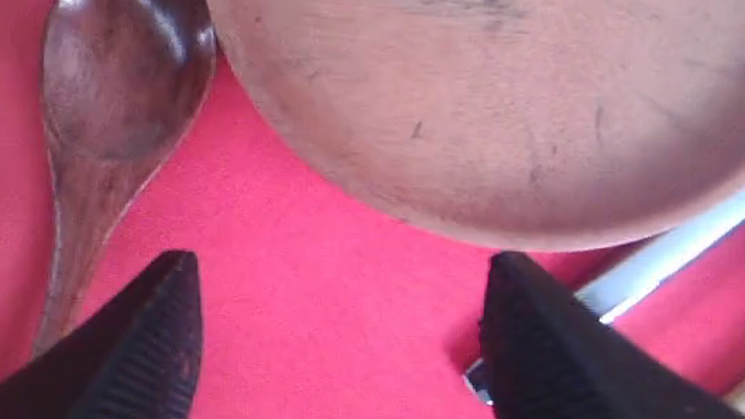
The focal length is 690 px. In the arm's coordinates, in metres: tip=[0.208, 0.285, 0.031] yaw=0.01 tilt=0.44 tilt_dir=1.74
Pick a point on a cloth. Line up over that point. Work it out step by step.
Cloth: at (299, 277)
Going straight down, the gripper lands at: (357, 265)
Gap right in the image ≈ -0.014 m
Gap up in the image ≈ -0.003 m
Image right, in the arm's axes = (cos(yaw), sin(yaw)) = (cos(0.01), sin(0.01)) = (1.000, 0.010)
Image up, in the arm's axes = (-sin(yaw), cos(yaw)) = (-0.010, 1.000)
Move = gap right × image right + gap up × image up = -0.014 × (1.000, 0.010) + (-0.003) × (-0.010, 1.000) = (-0.014, -0.003) m
Goal = tip + move = (0.208, 0.285) + (-0.014, -0.003) = (0.194, 0.282) m
Distance to move = √((-0.014)² + (-0.003)²) = 0.014 m
Lined up already (within 0.02 m)? 0.014 < 0.02, so yes
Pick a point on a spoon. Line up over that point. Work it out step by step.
Spoon: at (116, 93)
Going straight down, the gripper lands at: (357, 265)
Gap right in the image ≈ -0.058 m
Gap up in the image ≈ 0.040 m
Image right, in the arm's axes = (cos(yaw), sin(yaw)) = (cos(0.01), sin(0.01)) = (1.000, 0.010)
Image up, in the arm's axes = (-sin(yaw), cos(yaw)) = (-0.010, 1.000)
Move = gap right × image right + gap up × image up = -0.058 × (1.000, 0.010) + 0.040 × (-0.010, 1.000) = (-0.058, 0.039) m
Goal = tip + move = (0.208, 0.285) + (-0.058, 0.039) = (0.150, 0.324) m
Distance to move = √((-0.058)² + 0.039²) = 0.070 m
Lined up already (within 0.02 m)? 0.070 ≥ 0.02, so no
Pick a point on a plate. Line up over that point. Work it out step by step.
Plate: at (498, 9)
Going straight down, the gripper lands at: (357, 265)
Gap right in the image ≈ 0.033 m
Gap up in the image ≈ 0.062 m
Image right, in the arm's axes = (cos(yaw), sin(yaw)) = (cos(0.01), sin(0.01)) = (1.000, 0.010)
Image up, in the arm's axes = (-sin(yaw), cos(yaw)) = (-0.010, 1.000)
Move = gap right × image right + gap up × image up = 0.033 × (1.000, 0.010) + 0.062 × (-0.010, 1.000) = (0.032, 0.062) m
Goal = tip + move = (0.208, 0.285) + (0.032, 0.062) = (0.240, 0.347) m
Distance to move = √(0.032² + 0.062²) = 0.070 m
Lined up already (within 0.02 m)? 0.070 ≥ 0.02, so no
